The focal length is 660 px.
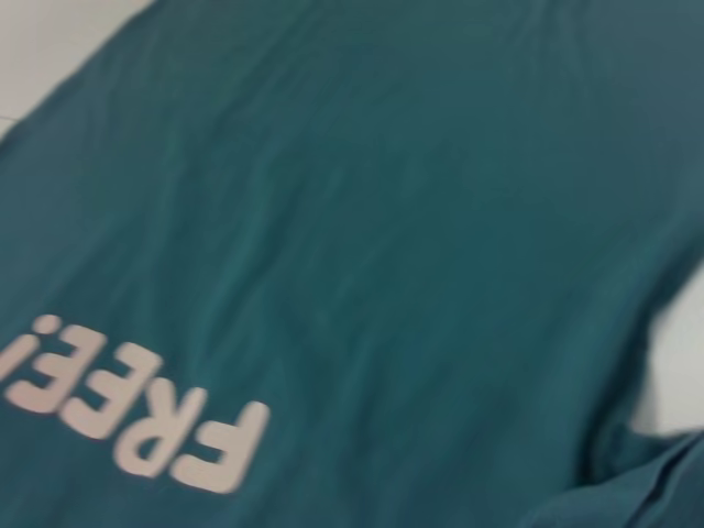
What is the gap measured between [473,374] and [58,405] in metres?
0.217

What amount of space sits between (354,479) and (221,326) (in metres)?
0.120

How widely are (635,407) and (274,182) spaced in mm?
261

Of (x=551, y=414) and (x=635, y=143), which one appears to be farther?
(x=635, y=143)

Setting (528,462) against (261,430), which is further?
(261,430)

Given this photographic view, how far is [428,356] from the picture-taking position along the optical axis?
0.331 metres

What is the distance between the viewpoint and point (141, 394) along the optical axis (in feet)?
1.147

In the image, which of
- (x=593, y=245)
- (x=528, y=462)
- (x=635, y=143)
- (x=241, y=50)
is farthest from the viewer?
(x=241, y=50)

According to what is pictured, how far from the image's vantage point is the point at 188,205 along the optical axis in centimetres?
44.5

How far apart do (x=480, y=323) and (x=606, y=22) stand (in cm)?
29.2

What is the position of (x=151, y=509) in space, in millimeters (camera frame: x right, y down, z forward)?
(-94, 110, 306)

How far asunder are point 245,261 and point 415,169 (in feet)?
0.405

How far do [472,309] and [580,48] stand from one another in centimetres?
24.7

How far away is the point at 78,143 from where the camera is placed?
51.9 cm

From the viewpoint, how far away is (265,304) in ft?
1.224

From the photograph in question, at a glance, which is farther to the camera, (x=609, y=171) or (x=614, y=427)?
(x=609, y=171)

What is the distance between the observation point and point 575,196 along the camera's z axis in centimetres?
38.9

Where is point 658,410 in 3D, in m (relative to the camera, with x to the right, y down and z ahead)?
(0.131, 0.063, 0.294)

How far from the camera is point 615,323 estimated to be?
324 mm

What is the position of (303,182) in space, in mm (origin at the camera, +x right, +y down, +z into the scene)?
(-37, -56, 441)

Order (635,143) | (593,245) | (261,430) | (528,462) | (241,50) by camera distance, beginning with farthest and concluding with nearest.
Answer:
(241,50), (635,143), (593,245), (261,430), (528,462)

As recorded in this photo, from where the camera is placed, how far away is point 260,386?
33.7 cm

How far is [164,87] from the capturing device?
55.1 cm
